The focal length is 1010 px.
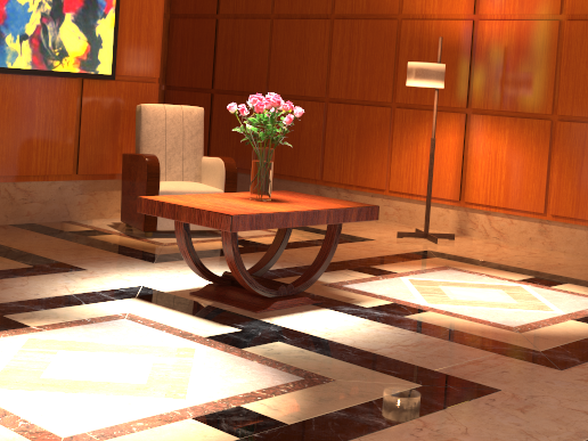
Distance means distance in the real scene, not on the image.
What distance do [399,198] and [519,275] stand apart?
2403 mm

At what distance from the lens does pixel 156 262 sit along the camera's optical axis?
644 cm

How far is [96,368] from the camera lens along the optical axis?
406cm

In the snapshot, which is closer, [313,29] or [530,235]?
[530,235]

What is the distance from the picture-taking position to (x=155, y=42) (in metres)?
8.26

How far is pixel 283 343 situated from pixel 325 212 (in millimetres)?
952

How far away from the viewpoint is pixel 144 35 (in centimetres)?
816

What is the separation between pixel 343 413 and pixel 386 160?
5.66m

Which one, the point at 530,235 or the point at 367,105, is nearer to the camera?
the point at 530,235

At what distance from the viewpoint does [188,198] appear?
5.40 m

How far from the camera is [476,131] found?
8570 mm

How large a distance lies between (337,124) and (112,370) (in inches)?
230

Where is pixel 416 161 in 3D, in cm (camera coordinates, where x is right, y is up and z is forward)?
(109, 53, 900)

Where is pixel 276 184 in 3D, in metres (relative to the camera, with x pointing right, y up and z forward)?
(-0.18, 0.37, 10.24)

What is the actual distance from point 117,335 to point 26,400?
992mm

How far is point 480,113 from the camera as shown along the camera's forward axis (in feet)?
28.1

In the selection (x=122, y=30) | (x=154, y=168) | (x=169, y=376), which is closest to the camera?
(x=169, y=376)

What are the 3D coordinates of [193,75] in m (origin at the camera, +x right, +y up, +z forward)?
(-1.10, 1.58, 10.93)

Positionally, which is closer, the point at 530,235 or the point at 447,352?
the point at 447,352

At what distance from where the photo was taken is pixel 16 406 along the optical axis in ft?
11.7

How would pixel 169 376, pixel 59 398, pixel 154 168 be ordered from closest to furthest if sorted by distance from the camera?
pixel 59 398
pixel 169 376
pixel 154 168

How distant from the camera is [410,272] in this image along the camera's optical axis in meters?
6.73

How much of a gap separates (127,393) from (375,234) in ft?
16.0
